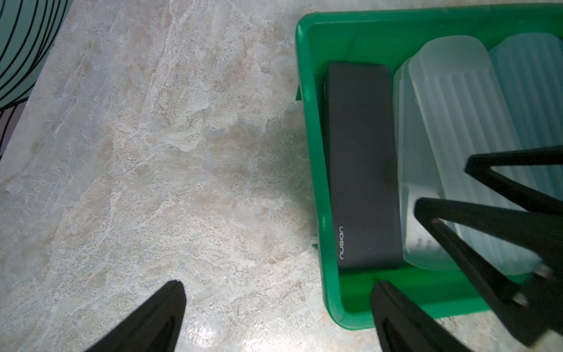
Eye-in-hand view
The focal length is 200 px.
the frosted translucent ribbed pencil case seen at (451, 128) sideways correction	Right 17 cm.
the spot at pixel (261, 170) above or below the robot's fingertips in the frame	Above.
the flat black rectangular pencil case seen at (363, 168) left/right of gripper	Right.
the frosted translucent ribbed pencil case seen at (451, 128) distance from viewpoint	20 cm.
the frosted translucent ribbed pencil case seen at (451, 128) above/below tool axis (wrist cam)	Up 4 cm.
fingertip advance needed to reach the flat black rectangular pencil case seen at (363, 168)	12 cm.
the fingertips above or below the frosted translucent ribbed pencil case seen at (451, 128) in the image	Below.
